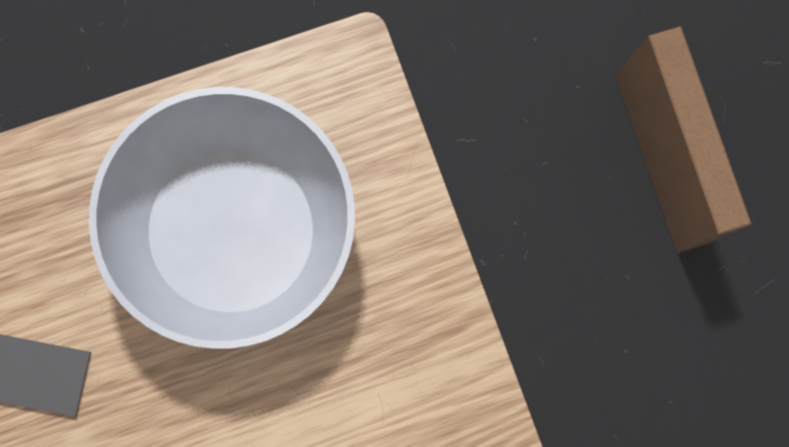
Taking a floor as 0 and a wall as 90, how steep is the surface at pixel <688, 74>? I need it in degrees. 0
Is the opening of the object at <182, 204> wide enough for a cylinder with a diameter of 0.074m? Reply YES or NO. YES.
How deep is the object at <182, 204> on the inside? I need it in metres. 0.049
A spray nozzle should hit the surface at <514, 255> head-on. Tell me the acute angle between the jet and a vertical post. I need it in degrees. 0
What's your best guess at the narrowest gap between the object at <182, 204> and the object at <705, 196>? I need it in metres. 0.155
